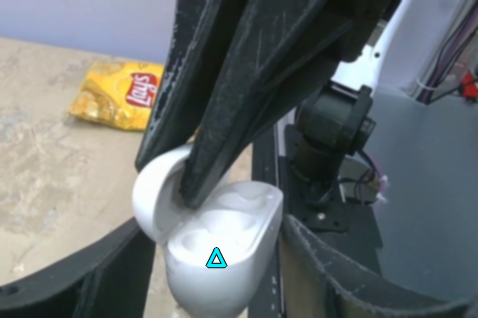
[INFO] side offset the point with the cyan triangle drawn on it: 0.003m to the right.
